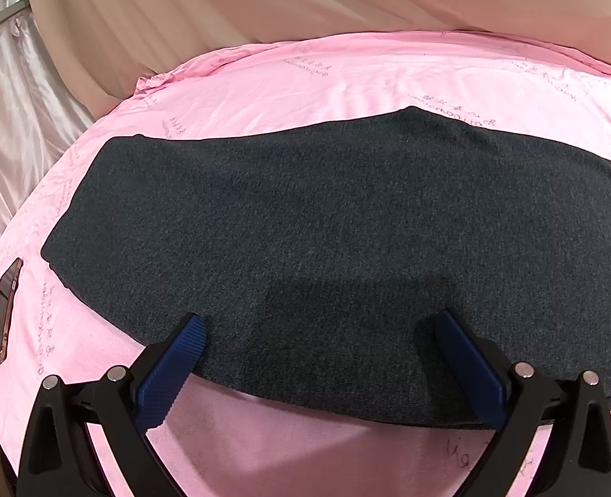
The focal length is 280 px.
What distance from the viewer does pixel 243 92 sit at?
34.5 cm

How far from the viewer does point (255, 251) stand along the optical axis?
15.1 cm

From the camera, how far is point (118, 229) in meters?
0.18

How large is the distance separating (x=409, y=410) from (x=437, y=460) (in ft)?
0.09

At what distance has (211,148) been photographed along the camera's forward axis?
0.22m

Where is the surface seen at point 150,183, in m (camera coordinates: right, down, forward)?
(-0.127, -0.051, 0.200)

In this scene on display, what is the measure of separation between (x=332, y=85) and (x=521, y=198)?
253 mm

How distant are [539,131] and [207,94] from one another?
455mm

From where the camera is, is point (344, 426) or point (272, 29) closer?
point (344, 426)

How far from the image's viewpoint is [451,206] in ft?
0.46

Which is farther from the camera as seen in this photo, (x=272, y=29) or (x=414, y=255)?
(x=272, y=29)

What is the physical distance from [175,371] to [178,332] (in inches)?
0.66

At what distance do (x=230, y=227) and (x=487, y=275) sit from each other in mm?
143

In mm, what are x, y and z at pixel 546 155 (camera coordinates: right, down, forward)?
(180, -67, 143)

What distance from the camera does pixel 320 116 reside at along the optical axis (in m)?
0.25

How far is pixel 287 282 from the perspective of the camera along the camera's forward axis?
0.14m

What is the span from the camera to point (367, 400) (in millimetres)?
98

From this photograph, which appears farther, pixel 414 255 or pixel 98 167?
pixel 98 167

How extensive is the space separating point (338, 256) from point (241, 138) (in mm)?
147

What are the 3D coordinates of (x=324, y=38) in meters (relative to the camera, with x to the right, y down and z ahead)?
(0.029, -0.344, 0.367)

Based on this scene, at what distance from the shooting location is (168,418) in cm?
11.0

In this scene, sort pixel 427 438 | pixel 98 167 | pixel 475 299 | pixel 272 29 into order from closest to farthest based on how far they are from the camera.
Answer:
pixel 427 438 → pixel 475 299 → pixel 98 167 → pixel 272 29

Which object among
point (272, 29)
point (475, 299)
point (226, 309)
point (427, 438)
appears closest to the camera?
point (427, 438)
